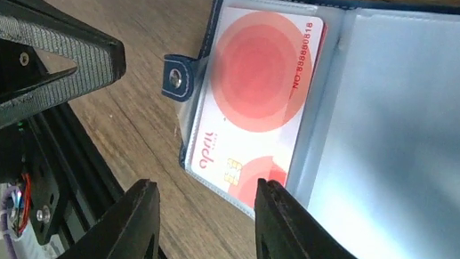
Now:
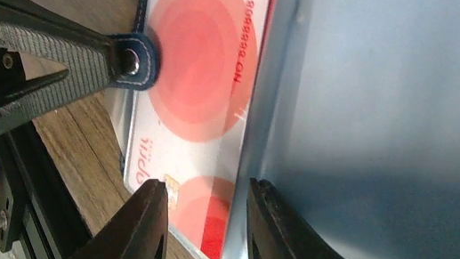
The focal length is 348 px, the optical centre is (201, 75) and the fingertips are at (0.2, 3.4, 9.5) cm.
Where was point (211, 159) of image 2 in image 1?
[271, 143]
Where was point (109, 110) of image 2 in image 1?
[173, 112]
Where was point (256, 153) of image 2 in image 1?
[308, 138]
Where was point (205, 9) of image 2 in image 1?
[268, 37]
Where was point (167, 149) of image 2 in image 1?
[231, 138]
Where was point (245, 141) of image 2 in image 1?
[300, 129]
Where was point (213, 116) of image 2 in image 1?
[273, 112]
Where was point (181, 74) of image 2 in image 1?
[246, 83]
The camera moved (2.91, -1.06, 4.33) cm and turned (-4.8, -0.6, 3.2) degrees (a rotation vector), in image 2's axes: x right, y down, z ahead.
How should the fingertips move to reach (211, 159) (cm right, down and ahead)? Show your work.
In image 1: (271, 143)
Lens distortion: small
Corrected for the turn = (271, 143) rotated by (4.8, 0.6, -3.2) degrees = (277, 109)
Disparity in x = 277 − 211 = 66 px
Pixels from centre = 277 − 201 = 76 px
Depth = (focal length × move right − pixels from centre × move ahead) / disparity = (348 × 2.91 − 76 × 4.33) / 66 = (1012.68 − 329.08) / 66 = 683.6 / 66 = 10.4 cm
Right of the camera = (x − centre x) × depth / focal length = (211 − 201) × 10.4 / 348 = 0.3 cm
Down from the camera = (y − centre y) × depth / focal length = (159 − 75) × 10.4 / 348 = 2.5 cm
From the fingertips = (right, down, depth) − fingertips = (0.3, 2.5, 10.4) − (0.2, 3.4, 9.5) = (0.1, -0.9, 0.9) cm
Between the fingers? maybe
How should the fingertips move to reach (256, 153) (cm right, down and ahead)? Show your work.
In image 1: (308, 138)
Lens distortion: small
Corrected for the turn = (308, 138) rotated by (4.8, 0.6, -3.2) degrees = (313, 102)
Disparity in x = 313 − 256 = 57 px
Pixels from centre = 313 − 201 = 112 px
Depth = (focal length × move right − pixels from centre × move ahead) / disparity = (348 × 2.91 − 112 × 4.33) / 57 = (1012.68 − 484.96) / 57 = 527.72 / 57 = 9.3 cm
Right of the camera = (x − centre x) × depth / focal length = (256 − 201) × 9.3 / 348 = 1.5 cm
Down from the camera = (y − centre y) × depth / focal length = (153 − 75) × 9.3 / 348 = 2.1 cm
From the fingertips = (right, down, depth) − fingertips = (1.5, 2.1, 9.3) − (0.2, 3.4, 9.5) = (1.3, -1.3, -0.2) cm
Between the fingers? maybe
